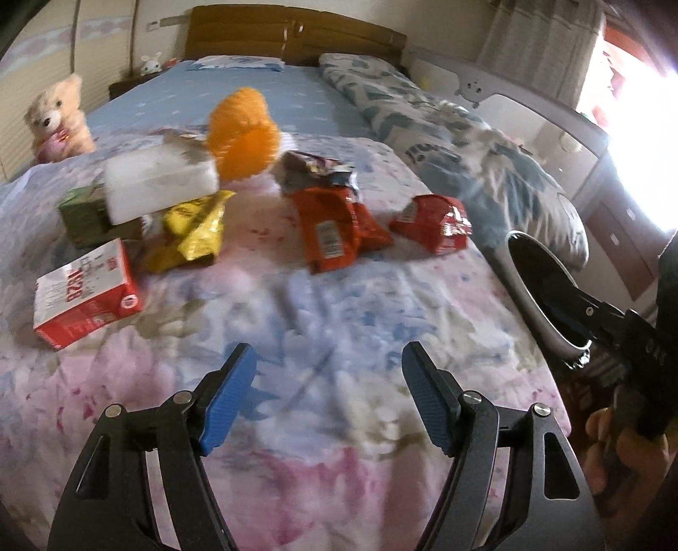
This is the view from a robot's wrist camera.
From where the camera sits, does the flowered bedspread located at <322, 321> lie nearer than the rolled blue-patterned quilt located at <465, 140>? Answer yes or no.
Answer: Yes.
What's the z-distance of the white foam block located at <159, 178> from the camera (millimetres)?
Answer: 128
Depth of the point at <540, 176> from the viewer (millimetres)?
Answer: 468
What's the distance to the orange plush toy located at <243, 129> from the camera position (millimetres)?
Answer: 160
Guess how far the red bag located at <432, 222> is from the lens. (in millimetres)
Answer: 222
